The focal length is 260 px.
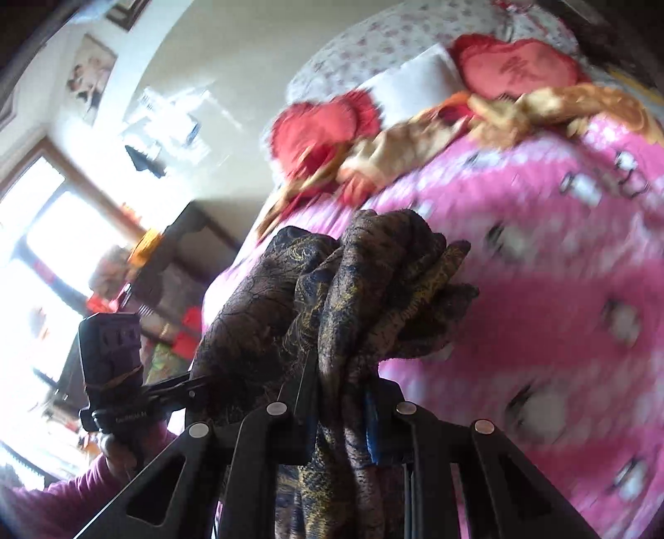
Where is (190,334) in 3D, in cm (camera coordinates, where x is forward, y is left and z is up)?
(145.6, 93.2, -26.5)

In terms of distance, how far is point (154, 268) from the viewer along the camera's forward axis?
1331 millimetres

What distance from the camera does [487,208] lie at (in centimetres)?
20.2

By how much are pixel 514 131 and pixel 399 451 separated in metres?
0.35

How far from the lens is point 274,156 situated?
2.893 feet

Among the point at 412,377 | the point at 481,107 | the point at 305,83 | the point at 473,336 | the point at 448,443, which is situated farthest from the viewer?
the point at 305,83

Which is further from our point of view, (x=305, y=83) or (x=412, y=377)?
(x=305, y=83)

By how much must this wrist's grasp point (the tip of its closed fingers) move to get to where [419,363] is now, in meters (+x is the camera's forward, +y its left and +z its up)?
(0.071, -0.070, -0.022)

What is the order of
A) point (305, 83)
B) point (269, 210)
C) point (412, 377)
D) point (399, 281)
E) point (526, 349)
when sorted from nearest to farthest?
point (399, 281) → point (526, 349) → point (412, 377) → point (269, 210) → point (305, 83)

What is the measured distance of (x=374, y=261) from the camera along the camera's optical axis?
0.10 meters

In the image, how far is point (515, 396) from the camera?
0.14 metres

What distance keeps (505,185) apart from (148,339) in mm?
2462

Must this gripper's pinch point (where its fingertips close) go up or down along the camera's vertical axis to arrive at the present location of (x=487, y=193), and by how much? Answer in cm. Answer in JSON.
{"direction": "up", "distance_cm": 13.7}

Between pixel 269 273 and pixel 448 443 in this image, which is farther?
pixel 269 273

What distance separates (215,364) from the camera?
0.676 feet

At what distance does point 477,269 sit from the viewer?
0.19 m

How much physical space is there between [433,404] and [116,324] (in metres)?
0.30

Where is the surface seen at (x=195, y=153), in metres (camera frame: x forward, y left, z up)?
(1.253, 0.868, 0.878)

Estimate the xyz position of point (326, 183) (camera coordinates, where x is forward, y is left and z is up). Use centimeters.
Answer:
(39.9, 1.3, 18.4)

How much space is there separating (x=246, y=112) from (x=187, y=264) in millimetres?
1653

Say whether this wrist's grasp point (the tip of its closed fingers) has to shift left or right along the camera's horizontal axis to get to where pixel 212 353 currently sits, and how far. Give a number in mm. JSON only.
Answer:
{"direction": "left", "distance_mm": 111}

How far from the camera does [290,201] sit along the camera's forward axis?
0.43m

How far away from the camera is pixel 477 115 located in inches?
10.31

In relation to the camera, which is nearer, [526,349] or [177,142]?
[526,349]

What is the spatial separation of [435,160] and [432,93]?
402 mm

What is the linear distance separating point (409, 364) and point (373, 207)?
21.2cm

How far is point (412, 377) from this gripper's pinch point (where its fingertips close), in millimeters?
100
